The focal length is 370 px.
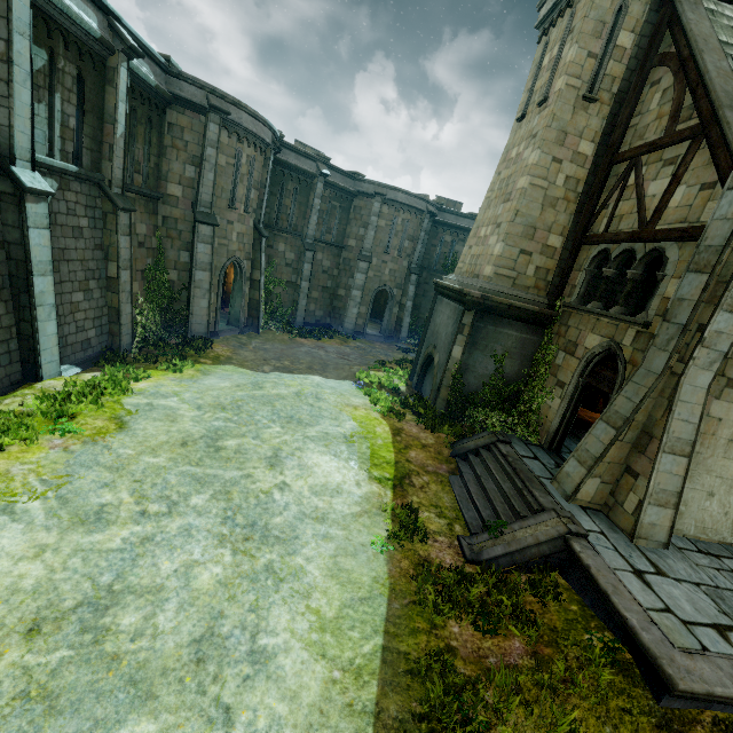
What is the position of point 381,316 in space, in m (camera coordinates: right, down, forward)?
(1.49, -4.79, 35.25)

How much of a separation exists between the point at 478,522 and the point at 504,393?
574 centimetres

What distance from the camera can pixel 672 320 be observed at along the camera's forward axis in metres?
7.86

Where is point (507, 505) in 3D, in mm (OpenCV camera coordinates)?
(3455, 3399, 8953)

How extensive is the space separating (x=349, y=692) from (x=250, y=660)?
1396 millimetres

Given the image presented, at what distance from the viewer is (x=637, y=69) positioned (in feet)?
36.3

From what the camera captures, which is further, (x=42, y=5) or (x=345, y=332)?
(x=345, y=332)

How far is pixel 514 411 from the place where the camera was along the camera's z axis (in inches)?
498

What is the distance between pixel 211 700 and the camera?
441cm

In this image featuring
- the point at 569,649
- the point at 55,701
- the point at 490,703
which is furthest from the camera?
the point at 569,649

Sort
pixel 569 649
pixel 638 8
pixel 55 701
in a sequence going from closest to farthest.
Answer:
pixel 55 701
pixel 569 649
pixel 638 8

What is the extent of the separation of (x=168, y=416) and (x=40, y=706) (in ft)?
20.2

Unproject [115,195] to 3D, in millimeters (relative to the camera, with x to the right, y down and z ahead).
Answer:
(-8097, -5515, 11805)

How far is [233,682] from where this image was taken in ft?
15.2

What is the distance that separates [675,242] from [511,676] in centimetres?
951

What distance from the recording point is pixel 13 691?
4.06 m

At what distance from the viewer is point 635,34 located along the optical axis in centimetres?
1084

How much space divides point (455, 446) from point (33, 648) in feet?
32.8

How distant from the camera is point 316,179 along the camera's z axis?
2227 centimetres

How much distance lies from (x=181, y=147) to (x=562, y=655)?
1945cm

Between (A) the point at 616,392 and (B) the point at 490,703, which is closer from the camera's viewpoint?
(B) the point at 490,703

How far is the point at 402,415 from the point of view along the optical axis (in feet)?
41.6

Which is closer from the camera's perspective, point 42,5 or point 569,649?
point 569,649
